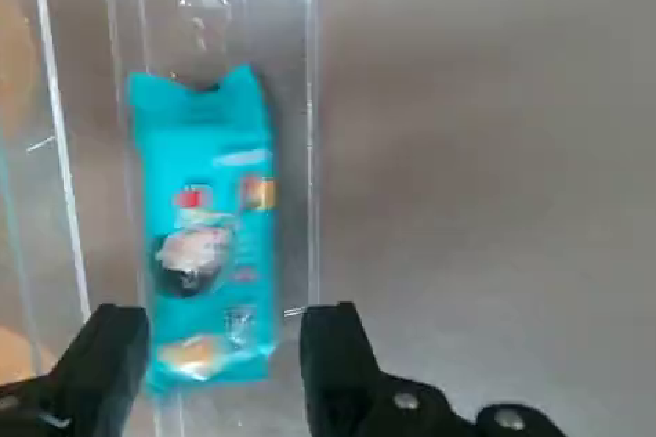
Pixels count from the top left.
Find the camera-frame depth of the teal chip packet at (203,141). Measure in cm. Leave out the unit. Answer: 18
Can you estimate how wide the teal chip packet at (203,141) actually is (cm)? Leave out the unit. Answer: 5
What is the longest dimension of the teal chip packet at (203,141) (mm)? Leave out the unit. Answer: 116
